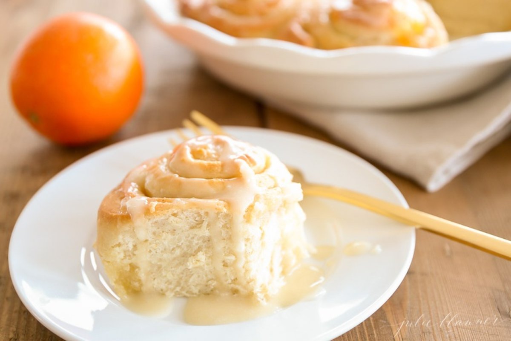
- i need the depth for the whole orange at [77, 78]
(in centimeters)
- That's 43 centimeters.
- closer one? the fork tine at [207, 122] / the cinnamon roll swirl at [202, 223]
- Should be the cinnamon roll swirl.
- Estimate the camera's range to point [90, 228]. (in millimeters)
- 383 millimeters, roughly.
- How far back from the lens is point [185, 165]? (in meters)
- Around 0.36 meters.
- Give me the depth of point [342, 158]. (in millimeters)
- 418 millimeters.
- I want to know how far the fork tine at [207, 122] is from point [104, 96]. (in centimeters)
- About 5 centimeters, straight-line.
